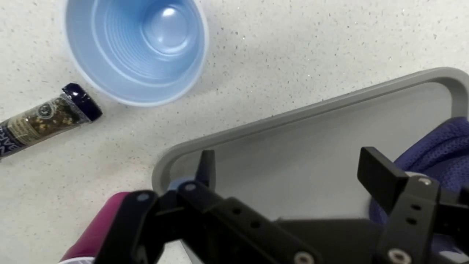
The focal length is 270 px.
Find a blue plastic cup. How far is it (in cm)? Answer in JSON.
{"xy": [137, 39], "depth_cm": 26.2}
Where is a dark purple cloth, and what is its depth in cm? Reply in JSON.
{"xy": [435, 158], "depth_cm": 34.6}
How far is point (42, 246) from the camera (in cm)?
38.9
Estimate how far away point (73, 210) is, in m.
0.37
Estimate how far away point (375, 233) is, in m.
0.09
